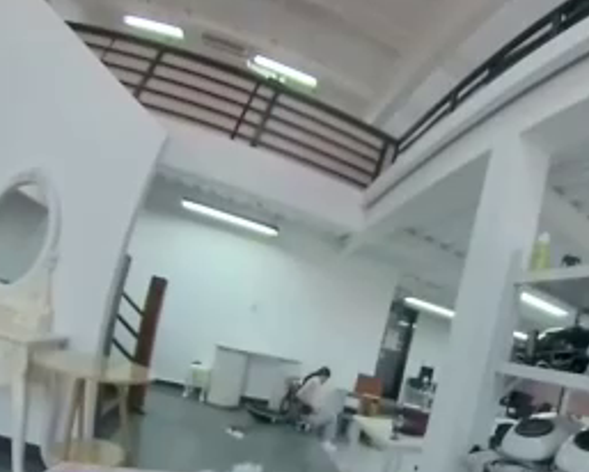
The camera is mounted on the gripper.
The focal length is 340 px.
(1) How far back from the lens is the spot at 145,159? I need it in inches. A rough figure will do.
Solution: 93 inches
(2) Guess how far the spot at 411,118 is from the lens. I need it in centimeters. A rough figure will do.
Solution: 694 centimeters
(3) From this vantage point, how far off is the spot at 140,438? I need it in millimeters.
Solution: 2639 millimeters
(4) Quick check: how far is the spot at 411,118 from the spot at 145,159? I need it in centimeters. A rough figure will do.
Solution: 585 centimeters
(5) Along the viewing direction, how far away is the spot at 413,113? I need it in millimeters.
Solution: 6834 millimeters
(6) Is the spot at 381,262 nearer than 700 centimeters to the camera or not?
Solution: yes
